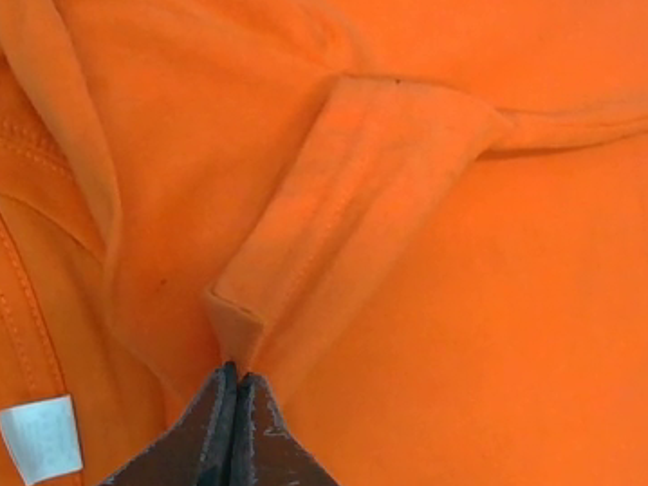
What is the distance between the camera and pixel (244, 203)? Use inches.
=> Pixel (244, 203) sits about 10.2 inches away.
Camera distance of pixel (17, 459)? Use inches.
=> Pixel (17, 459) sits about 8.2 inches away.
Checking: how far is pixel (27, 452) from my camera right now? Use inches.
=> The camera is 8.5 inches from pixel (27, 452).
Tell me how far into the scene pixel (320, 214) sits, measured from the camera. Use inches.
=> Maybe 10.1 inches.
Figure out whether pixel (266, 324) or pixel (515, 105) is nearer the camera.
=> Pixel (266, 324) is nearer.
